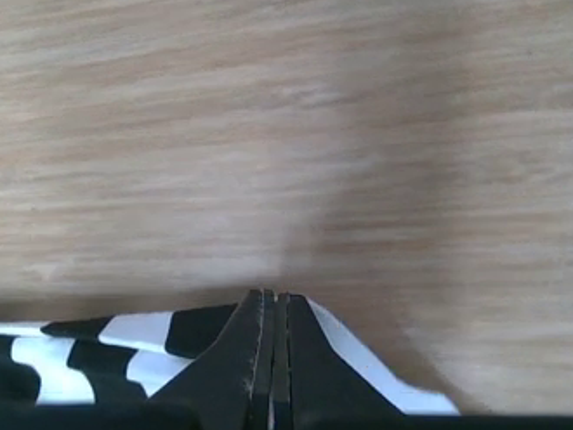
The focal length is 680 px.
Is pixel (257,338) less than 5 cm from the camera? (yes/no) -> no
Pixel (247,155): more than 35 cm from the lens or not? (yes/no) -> no
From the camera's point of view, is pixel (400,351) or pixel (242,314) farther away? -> Farther: pixel (400,351)
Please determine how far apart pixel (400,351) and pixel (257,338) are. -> Somewhere around 6.2 cm.
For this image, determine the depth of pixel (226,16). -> 15.6 cm or so.
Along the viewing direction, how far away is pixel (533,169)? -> Approximately 14.3 cm.
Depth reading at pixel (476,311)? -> 15.4 cm from the camera.
